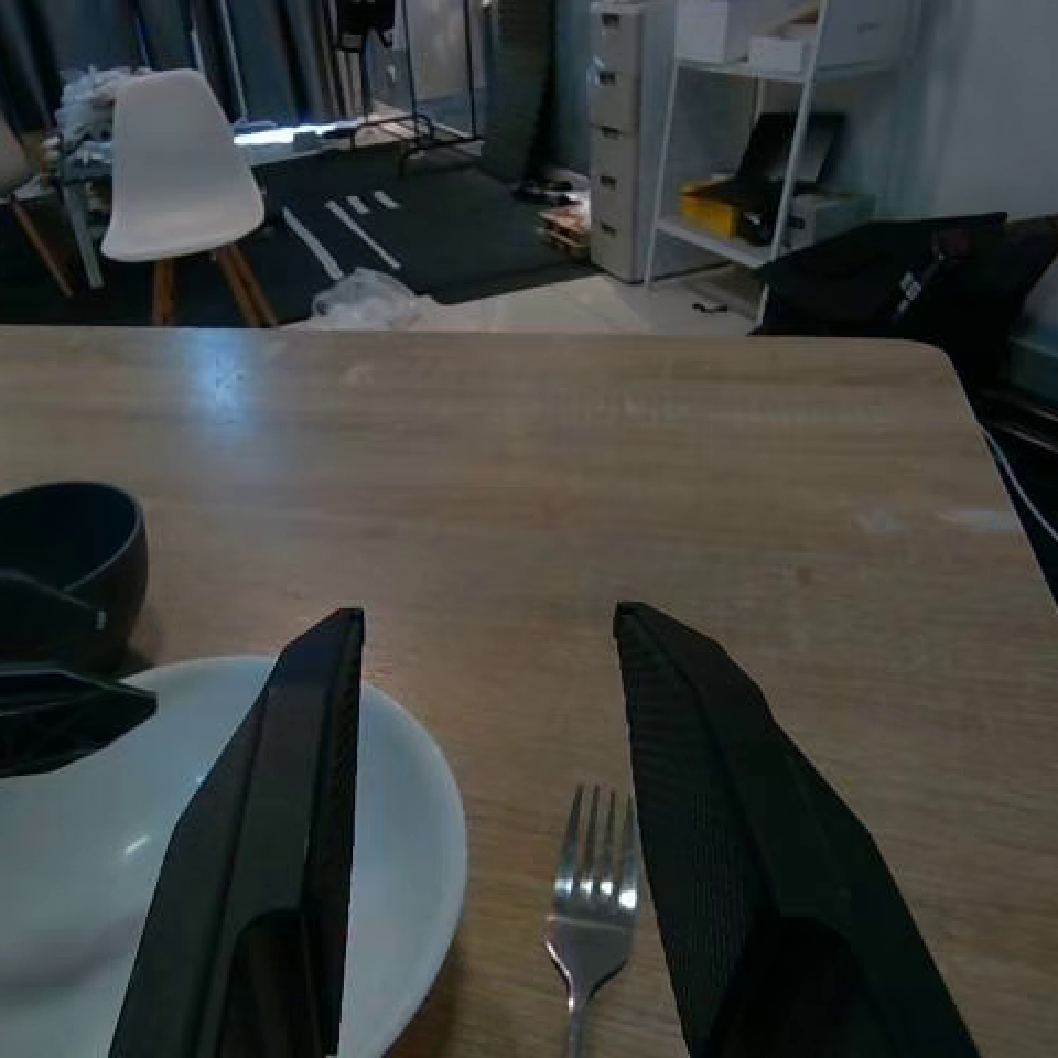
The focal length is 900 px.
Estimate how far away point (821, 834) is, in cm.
7.0
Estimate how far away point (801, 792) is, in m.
0.07
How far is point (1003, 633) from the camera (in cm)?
31.6
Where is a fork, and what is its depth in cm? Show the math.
Location: (591, 920)
Opposite edges: (547, 915), (632, 932)
Size in the image = sqrt((632 - 547)**2 + (932 - 915)**2) = 87 px
True size ~ 2.2 cm
Distance = focal length * true size / size in the image = 900 * 2.2 / 87 = 22.8 cm
